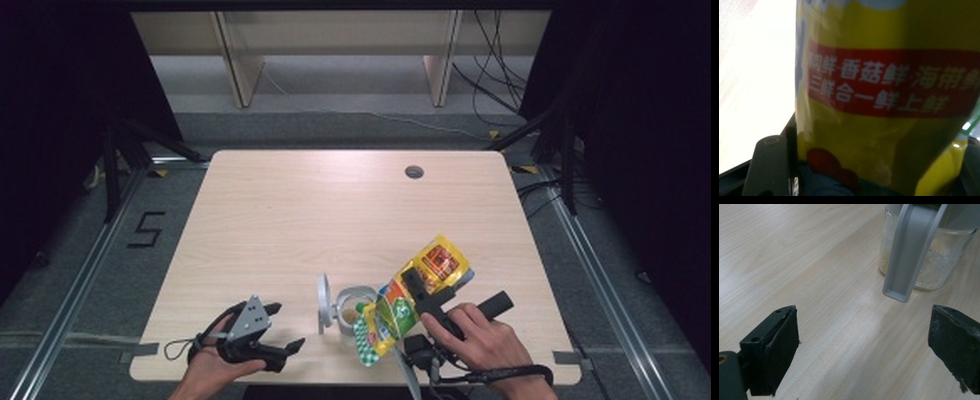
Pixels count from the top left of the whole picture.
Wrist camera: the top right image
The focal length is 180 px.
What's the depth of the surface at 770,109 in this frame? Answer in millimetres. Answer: About 388 mm.
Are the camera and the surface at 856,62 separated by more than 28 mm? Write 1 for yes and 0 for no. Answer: 1
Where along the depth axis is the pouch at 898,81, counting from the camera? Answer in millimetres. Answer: About 52 mm.
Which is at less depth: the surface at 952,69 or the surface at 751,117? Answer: The surface at 952,69.
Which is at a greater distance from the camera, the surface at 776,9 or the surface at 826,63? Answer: The surface at 776,9.
